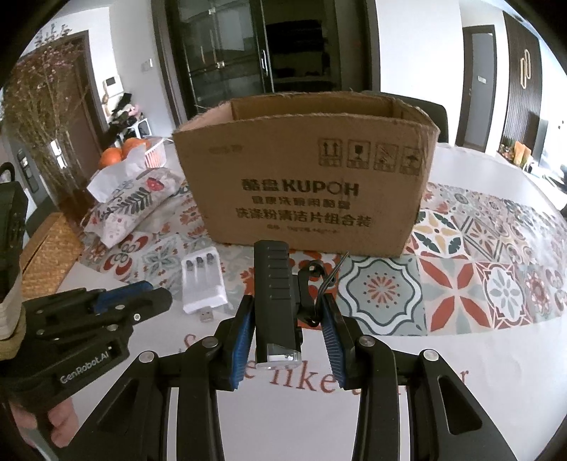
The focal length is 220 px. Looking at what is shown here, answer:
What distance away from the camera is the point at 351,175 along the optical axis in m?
0.162

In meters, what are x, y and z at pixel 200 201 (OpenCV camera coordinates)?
(-0.093, -0.046, 0.220)

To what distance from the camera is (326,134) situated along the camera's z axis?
14.1 centimetres

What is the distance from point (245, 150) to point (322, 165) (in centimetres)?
6.3

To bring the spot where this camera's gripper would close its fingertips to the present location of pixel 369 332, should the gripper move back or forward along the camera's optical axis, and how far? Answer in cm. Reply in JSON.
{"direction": "forward", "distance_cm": 4.3}

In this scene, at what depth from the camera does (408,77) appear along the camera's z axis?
0.891 m

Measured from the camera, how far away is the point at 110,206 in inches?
10.90

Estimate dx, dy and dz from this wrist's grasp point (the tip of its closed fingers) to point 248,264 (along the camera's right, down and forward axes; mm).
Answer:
(-45, -14, 114)

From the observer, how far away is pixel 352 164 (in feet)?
0.505

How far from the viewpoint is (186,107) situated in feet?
4.627

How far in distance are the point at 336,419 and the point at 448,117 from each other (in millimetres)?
1677

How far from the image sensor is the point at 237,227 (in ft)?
0.780

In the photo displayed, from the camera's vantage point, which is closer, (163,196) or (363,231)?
(363,231)

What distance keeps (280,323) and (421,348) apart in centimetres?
14.5

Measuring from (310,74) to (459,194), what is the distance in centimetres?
150.5

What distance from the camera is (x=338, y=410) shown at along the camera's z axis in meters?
0.128

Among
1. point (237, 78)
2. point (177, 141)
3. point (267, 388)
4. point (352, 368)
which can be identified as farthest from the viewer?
point (237, 78)

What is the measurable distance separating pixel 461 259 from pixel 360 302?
154 mm

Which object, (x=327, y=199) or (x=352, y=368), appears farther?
(x=327, y=199)

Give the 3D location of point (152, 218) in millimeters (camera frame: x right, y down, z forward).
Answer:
(-243, -47, 340)

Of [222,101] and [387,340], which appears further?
[222,101]

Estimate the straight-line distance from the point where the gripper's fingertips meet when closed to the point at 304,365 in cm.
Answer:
7.1

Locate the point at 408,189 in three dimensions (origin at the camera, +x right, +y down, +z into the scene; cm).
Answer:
(10.0, -4.5, 15.5)

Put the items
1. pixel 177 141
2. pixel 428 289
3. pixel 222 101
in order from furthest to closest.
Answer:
pixel 222 101 > pixel 428 289 > pixel 177 141

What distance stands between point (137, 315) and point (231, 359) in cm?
8.6

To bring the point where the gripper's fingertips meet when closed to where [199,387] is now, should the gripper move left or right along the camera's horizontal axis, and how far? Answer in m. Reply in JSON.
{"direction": "left", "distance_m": 0.028}

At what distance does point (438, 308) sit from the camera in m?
0.173
